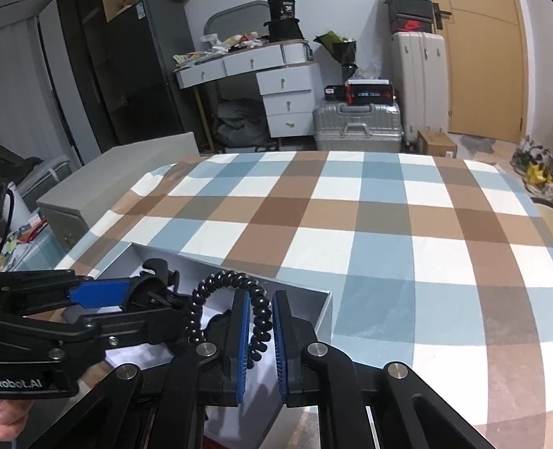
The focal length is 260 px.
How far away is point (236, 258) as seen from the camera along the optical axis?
272 millimetres

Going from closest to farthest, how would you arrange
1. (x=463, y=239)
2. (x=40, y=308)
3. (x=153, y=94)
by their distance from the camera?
1. (x=40, y=308)
2. (x=463, y=239)
3. (x=153, y=94)

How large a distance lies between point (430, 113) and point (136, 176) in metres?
1.49

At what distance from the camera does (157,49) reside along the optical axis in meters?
1.45

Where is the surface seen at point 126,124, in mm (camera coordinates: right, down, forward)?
(-1368, -936, 2011)

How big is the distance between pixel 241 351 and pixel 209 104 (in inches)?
84.91

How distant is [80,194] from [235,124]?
1.58 meters

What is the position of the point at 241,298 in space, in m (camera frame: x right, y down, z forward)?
(-0.015, 0.031, 0.107)

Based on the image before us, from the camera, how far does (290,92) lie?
148.1cm

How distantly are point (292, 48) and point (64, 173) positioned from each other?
5.449 feet

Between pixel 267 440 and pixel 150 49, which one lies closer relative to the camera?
pixel 267 440

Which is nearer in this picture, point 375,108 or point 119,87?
point 375,108

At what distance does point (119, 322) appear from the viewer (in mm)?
97

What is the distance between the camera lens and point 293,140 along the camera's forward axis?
1720 mm

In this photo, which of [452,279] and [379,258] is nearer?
[452,279]

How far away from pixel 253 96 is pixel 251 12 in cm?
72.9

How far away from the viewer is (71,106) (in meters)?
2.03

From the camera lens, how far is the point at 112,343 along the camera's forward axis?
3.60 inches

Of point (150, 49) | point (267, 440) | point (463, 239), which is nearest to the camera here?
point (267, 440)

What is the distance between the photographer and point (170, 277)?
138 millimetres

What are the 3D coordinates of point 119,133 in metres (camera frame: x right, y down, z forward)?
(-1.501, -0.894, 2.103)

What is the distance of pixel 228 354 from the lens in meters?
0.07

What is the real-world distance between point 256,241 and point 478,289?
236 mm
